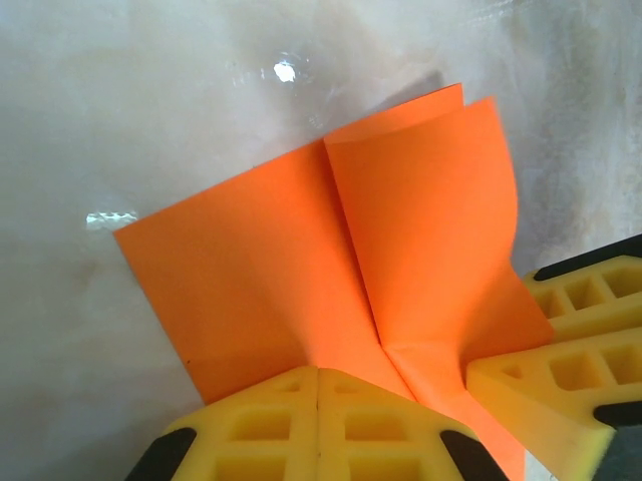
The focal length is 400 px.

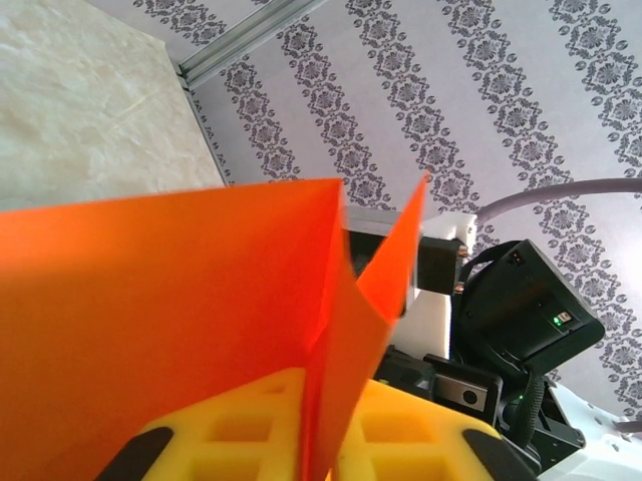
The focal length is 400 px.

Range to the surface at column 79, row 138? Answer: 418 millimetres
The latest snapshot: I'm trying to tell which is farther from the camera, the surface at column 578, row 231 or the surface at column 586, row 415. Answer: the surface at column 578, row 231
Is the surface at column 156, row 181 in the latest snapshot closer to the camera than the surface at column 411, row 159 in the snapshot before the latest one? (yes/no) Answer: no
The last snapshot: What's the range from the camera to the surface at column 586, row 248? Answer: 618 millimetres
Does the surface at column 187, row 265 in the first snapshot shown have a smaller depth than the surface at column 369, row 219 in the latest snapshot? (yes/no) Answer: yes
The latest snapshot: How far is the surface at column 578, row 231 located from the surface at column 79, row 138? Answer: 704 millimetres
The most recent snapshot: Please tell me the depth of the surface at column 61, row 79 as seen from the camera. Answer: 428 millimetres
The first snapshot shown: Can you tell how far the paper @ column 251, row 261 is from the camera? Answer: 80 millimetres
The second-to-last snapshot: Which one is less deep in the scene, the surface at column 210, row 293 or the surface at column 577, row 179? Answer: the surface at column 210, row 293
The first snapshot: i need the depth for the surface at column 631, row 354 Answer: 87 millimetres
